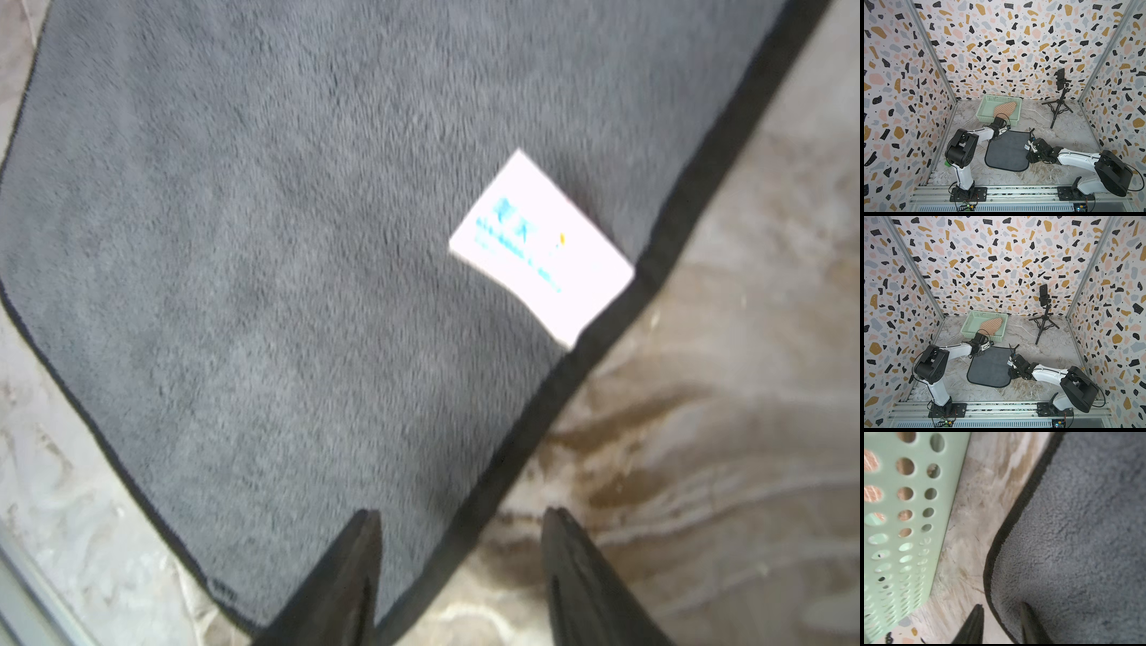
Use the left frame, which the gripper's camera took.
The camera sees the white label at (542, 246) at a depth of 10.4 cm.
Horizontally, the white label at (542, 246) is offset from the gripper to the right.
